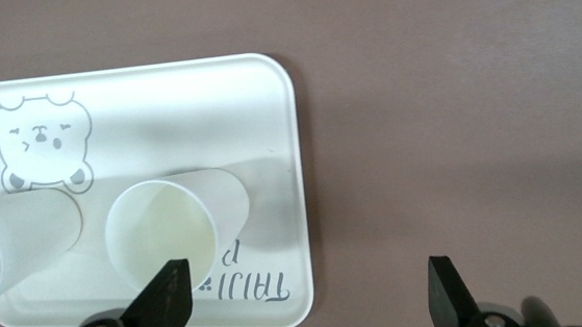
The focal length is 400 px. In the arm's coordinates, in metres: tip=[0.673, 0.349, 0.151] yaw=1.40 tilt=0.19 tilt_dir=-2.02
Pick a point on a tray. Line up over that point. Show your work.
Tray: pixel (132, 125)
Where the gripper would land: (355, 181)
Gap right in the image ≈ -0.187 m
Gap up in the image ≈ 0.043 m
Image right, in the arm's axes = (cos(yaw), sin(yaw)) = (cos(1.40), sin(1.40)) = (0.170, 0.985)
Image up, in the arm's axes = (-sin(yaw), cos(yaw)) = (-0.985, 0.170)
Move = gap right × image right + gap up × image up = -0.187 × (0.170, 0.985) + 0.043 × (-0.985, 0.170) = (-0.074, -0.177) m
New position = tip + move = (0.673, 0.349) + (-0.074, -0.177) = (0.599, 0.172) m
Length of the move = √((-0.074)² + (-0.177)²) = 0.192 m
Lined up before moving (within 0.02 m)? 0.192 ≥ 0.02, so no
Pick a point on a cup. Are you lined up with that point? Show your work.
Cup: pixel (185, 215)
Where the gripper would land: (355, 181)
Gap right in the image ≈ -0.135 m
Gap up in the image ≈ -0.028 m
Image right, in the arm's axes = (cos(yaw), sin(yaw)) = (cos(1.40), sin(1.40)) = (0.170, 0.985)
Image up, in the arm's axes = (-sin(yaw), cos(yaw)) = (-0.985, 0.170)
Move = gap right × image right + gap up × image up = -0.135 × (0.170, 0.985) + (-0.028) × (-0.985, 0.170) = (0.005, -0.138) m
New position = tip + move = (0.673, 0.349) + (0.005, -0.138) = (0.678, 0.211) m
Length of the move = √(0.005² + (-0.138)²) = 0.138 m
Lined up (within 0.02 m)? 0.138 ≥ 0.02, so no
